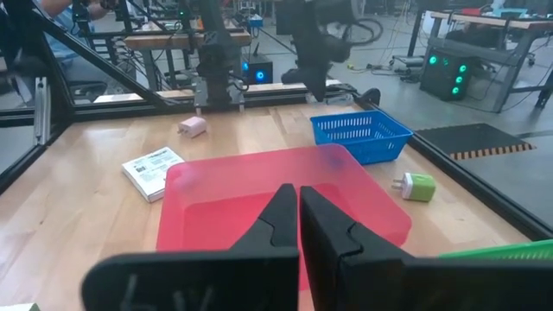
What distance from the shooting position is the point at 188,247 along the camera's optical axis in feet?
1.12

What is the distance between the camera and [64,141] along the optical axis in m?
0.58

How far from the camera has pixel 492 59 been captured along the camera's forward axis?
114.57 inches

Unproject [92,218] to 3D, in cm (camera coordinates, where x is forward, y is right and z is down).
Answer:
(38.4, -25.5, 9.0)

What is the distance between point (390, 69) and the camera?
3912mm

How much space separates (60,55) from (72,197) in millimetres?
387

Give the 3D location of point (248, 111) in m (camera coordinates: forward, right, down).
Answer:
(0.719, -0.072, -0.110)

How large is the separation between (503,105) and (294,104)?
133.47 inches

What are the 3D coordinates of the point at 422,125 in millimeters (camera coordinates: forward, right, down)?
(2684, 1404, -272)

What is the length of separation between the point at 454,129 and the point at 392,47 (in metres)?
1.87

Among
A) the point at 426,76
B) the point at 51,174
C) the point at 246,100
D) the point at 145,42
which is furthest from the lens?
the point at 426,76

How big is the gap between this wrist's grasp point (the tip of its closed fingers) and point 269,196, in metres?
0.32

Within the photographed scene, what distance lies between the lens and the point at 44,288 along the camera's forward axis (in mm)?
295

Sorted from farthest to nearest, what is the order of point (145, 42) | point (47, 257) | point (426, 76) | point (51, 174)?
point (426, 76) → point (145, 42) → point (51, 174) → point (47, 257)

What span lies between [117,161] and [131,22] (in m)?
1.88

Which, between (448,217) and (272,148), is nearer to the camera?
(448,217)

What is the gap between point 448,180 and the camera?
0.46m

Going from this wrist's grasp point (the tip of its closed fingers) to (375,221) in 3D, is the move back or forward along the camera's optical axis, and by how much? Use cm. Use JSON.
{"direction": "forward", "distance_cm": 23.4}

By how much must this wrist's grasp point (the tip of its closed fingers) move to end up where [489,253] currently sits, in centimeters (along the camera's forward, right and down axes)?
(16.8, 20.1, 8.1)

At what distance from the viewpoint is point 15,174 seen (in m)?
0.47

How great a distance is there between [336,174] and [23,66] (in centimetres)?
67.8

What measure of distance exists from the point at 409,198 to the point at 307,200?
382mm

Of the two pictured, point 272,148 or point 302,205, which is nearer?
point 302,205

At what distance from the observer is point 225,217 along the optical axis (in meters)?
0.39

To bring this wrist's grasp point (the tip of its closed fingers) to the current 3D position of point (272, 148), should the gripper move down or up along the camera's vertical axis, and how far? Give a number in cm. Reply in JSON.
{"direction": "up", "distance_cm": 3.0}

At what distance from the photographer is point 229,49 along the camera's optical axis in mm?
657

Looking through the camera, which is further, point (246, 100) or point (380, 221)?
point (246, 100)
